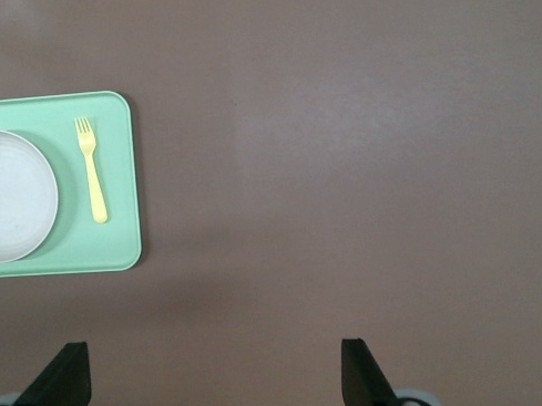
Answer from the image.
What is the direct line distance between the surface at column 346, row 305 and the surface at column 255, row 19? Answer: 0.436 metres
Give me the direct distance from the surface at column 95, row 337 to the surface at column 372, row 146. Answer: 0.505 metres
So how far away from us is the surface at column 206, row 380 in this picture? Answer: 0.650 metres
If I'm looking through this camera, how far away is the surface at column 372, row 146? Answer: 0.621 metres
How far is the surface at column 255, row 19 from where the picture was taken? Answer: 0.606 metres
